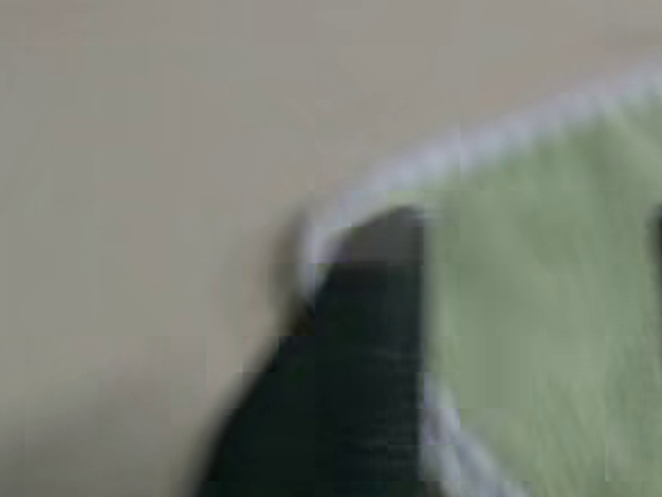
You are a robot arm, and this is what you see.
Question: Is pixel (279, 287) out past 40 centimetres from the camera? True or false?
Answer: False.

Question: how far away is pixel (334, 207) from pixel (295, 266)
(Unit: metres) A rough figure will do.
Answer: About 0.02 metres.

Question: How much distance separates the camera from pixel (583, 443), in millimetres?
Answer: About 159 millimetres.

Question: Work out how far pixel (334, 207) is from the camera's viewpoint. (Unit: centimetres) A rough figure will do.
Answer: About 20 centimetres.

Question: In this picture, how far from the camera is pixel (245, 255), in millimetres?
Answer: About 196 millimetres.

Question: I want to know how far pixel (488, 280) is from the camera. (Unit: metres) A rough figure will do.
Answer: About 0.19 metres.

